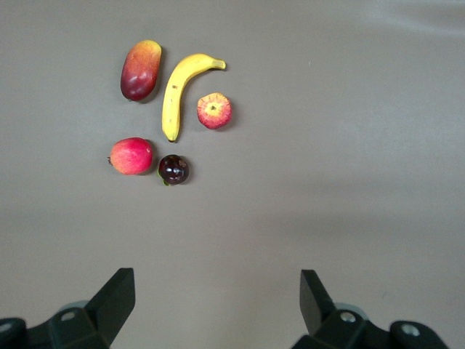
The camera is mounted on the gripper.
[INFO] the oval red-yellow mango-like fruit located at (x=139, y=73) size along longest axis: 11.6 cm.
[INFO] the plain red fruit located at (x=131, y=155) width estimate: 7.9 cm.
